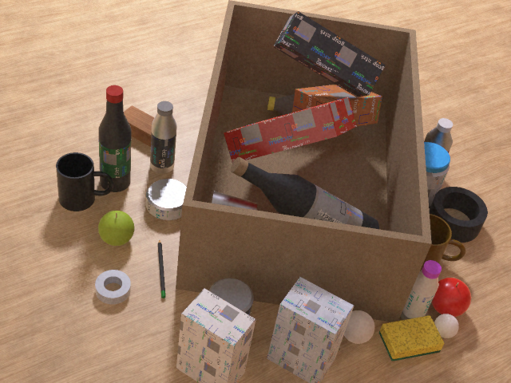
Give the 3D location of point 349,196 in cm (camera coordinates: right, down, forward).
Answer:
(19.1, 1.1, 162.7)

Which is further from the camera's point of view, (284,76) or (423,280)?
(284,76)

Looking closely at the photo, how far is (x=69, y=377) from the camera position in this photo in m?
1.273

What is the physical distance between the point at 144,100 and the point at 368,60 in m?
0.512

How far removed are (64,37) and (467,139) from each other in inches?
37.97

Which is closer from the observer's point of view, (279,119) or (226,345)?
(226,345)

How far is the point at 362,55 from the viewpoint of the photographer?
1545mm

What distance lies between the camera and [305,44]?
59.84 inches

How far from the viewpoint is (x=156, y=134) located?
5.055 ft

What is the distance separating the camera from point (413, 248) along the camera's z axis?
4.199 ft

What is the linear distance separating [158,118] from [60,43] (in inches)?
18.99

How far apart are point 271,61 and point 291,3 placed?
0.401 metres

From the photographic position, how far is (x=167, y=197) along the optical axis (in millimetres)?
1520

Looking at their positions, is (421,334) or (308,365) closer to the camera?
(308,365)

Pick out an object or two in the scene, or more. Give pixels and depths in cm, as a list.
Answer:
- bottle (115, 142): 146.6 cm
- can (165, 199): 151.7 cm

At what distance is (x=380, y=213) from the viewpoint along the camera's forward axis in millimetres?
1604

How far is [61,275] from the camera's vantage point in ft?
4.619

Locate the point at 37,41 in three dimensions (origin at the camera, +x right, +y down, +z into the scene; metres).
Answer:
(-0.507, -0.351, 1.861)
